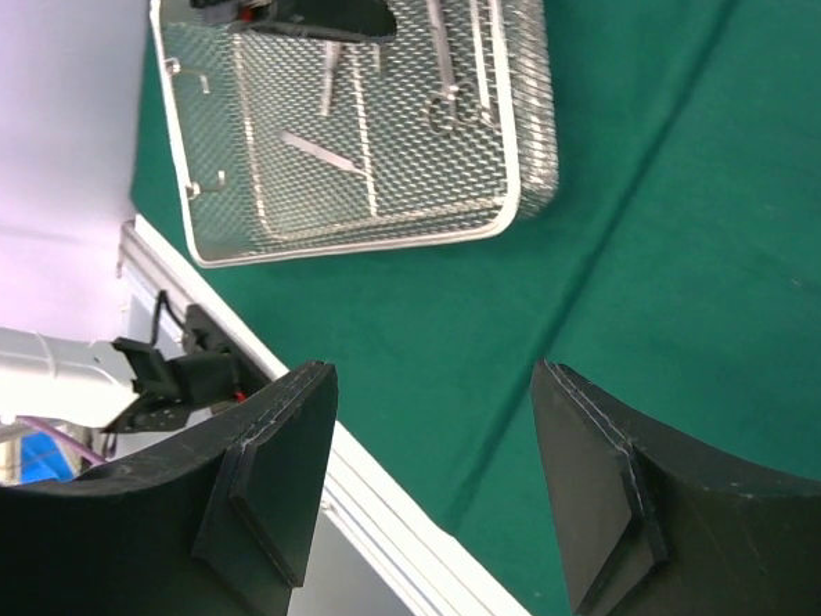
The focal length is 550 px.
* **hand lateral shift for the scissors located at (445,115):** Right: 0.010 meters.
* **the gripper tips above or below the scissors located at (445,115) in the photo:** Below.
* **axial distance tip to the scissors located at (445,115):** 0.260 meters.
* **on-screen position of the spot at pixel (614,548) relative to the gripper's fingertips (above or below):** Below.
